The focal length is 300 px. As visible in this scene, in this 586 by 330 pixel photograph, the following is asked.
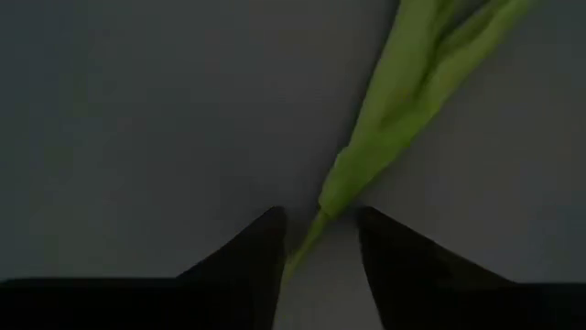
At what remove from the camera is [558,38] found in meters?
0.109

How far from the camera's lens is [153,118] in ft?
0.335

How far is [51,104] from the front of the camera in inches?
3.89

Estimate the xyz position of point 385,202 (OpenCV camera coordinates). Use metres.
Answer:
(0.034, 0.014, 0.114)

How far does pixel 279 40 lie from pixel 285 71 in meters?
0.010

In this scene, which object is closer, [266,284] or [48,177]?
[266,284]

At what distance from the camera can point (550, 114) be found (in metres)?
0.114

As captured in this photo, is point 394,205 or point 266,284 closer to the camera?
point 266,284

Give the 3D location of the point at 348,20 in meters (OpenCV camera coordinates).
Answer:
(0.018, -0.050, 0.102)

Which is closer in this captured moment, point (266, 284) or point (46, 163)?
point (266, 284)

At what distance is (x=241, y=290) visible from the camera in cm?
5.3

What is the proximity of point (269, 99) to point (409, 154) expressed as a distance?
0.184 feet

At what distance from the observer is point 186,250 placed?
0.112m

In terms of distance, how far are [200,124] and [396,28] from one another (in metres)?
0.074

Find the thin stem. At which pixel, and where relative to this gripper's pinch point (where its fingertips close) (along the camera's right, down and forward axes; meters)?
[311,234], offset (-0.005, 0.007, 0.002)

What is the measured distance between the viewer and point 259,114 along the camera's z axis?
10.5cm

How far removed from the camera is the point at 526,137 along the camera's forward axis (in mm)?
115

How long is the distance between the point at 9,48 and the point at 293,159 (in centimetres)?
9.8
